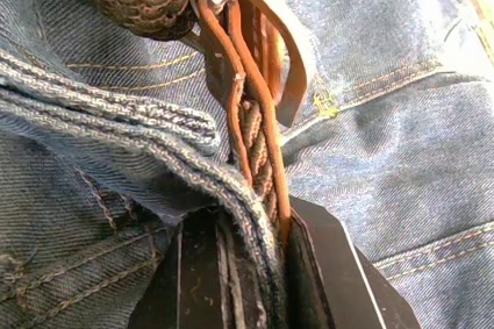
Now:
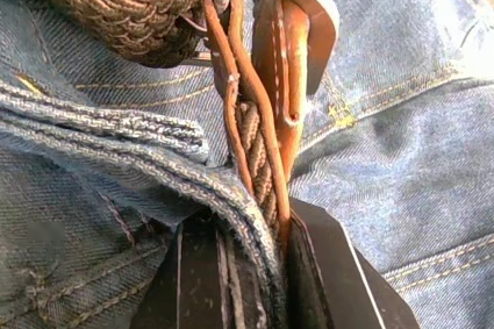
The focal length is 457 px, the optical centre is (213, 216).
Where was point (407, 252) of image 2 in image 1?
[385, 247]
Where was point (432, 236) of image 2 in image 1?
[410, 231]
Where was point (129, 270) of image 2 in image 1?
[111, 257]
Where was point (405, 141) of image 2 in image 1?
[384, 136]
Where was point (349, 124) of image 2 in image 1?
[332, 115]
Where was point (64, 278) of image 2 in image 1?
[44, 264]
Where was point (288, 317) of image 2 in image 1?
on the gripper
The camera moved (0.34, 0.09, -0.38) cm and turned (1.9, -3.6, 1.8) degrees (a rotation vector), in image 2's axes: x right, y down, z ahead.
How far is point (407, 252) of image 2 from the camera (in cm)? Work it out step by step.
Same point in image 1: (385, 247)
Lens distortion: small
Corrected for the turn = (385, 247) rotated by (-1.9, 3.6, -1.8) degrees = (420, 257)
Disparity in x = 420 - 407 = 13 px
Pixels from centre = 420 - 213 = 207 px
Depth = (focal length * move right - pixels from centre * move ahead) / disparity = (457 * 0.34 - 207 * (-0.38)) / 13 = (155.38 - (-78.66)) / 13 = 234.04 / 13 = 18.0 cm
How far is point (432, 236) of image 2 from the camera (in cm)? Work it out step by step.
Same point in image 1: (410, 231)
Lens distortion: small
Corrected for the turn = (410, 231) rotated by (-1.9, 3.6, -1.8) degrees = (446, 240)
Disparity in x = 446 - 432 = 14 px
Pixels from centre = 446 - 213 = 233 px
Depth = (focal length * move right - pixels from centre * move ahead) / disparity = (457 * 0.34 - 233 * (-0.38)) / 14 = (155.38 - (-88.54)) / 14 = 243.92 / 14 = 17.4 cm
